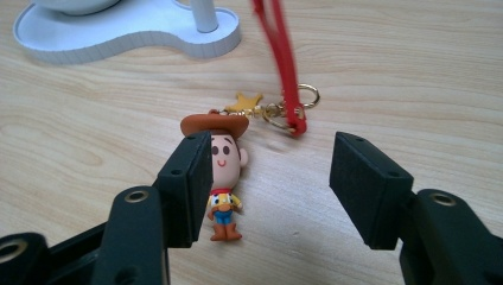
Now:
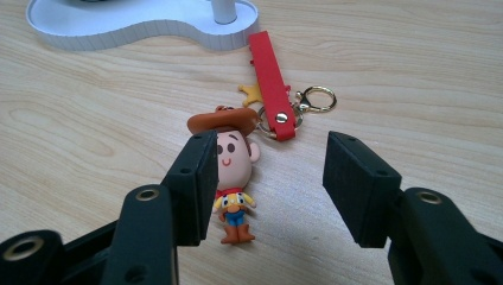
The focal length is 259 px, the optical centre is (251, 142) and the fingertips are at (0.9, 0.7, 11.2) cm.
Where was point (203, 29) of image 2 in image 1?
[186, 38]
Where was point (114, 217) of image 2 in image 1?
[103, 221]
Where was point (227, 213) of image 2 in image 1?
[217, 211]
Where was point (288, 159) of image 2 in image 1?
[271, 160]
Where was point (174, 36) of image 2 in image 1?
[159, 46]
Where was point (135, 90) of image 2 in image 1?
[122, 101]
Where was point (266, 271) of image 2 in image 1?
[251, 267]
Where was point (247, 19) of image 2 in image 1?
[228, 27]
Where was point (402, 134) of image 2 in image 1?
[378, 131]
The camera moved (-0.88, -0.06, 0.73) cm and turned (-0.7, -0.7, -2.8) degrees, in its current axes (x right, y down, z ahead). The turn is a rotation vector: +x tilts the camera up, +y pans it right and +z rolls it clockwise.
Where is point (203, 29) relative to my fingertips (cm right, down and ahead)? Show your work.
Match in image 1: (186, 38)
Lens distortion: small
Without the rotation = (186, 38) rotated by (0.7, 0.7, 2.8) degrees = (194, 32)
Disparity in x = 194 - 203 = -9 px, too small to triangulate
Depth by eye: about 21.6 cm
Right of the camera = (x - centre x) * depth / focal length = (203 - 251) * 21.6 / 259 = -4.0 cm
Down from the camera = (y - centre y) * depth / focal length = (29 - 142) * 21.6 / 259 = -9.4 cm
Offset = (right, down, depth) - fingertips = (-4.0, -9.4, 21.6) - (0.9, 0.7, 11.2) = (-4.9, -10.1, 10.4) cm
Between the fingers? no
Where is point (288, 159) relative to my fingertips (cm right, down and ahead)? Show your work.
Match in image 1: (271, 160)
Lens distortion: small
Without the rotation = (271, 160) rotated by (0.7, 0.7, 2.8) degrees = (273, 158)
Disparity in x = 273 - 288 = -15 px
Pixels from centre = 273 - 251 = 22 px
Depth = (focal length * move right - pixels from centre * move ahead) / disparity = (259 * (-0.88) - 22 * 0.73) / (-15) = (-227.92 - 16.06) / (-15) = -243.98 / (-15) = 16.3 cm
Right of the camera = (x - centre x) * depth / focal length = (288 - 251) * 16.3 / 259 = 2.3 cm
Down from the camera = (y - centre y) * depth / focal length = (159 - 142) * 16.3 / 259 = 1.1 cm
Offset = (right, down, depth) - fingertips = (2.3, 1.1, 16.3) - (0.9, 0.7, 11.2) = (1.4, 0.4, 5.1) cm
Between the fingers? no
